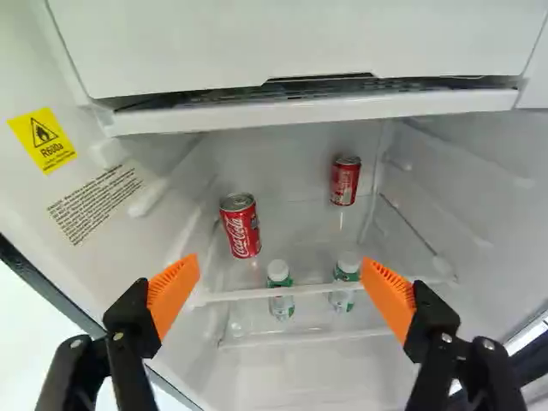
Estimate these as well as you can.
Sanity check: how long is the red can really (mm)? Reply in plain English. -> Along its longest axis, the red can measures 110 millimetres.
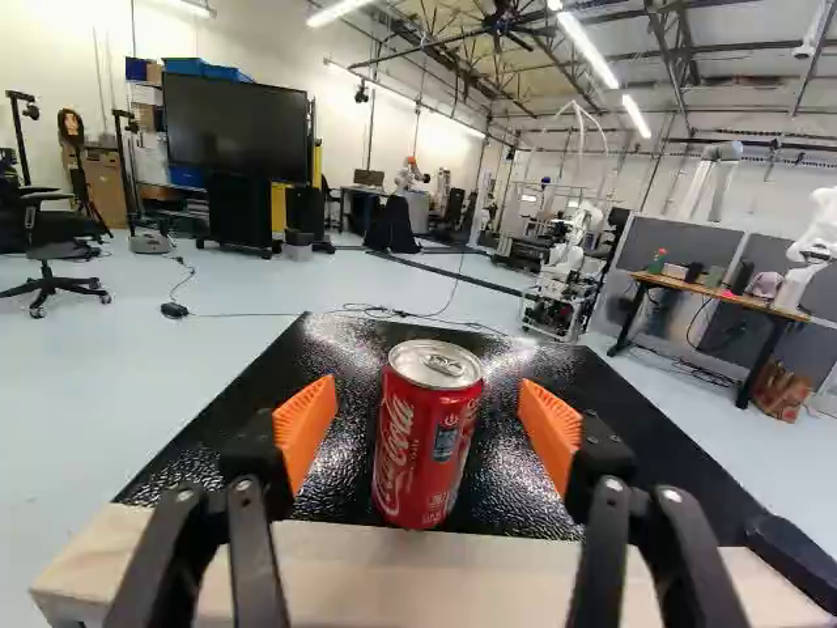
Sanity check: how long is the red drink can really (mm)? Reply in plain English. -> Along its longest axis, the red drink can measures 114 millimetres.
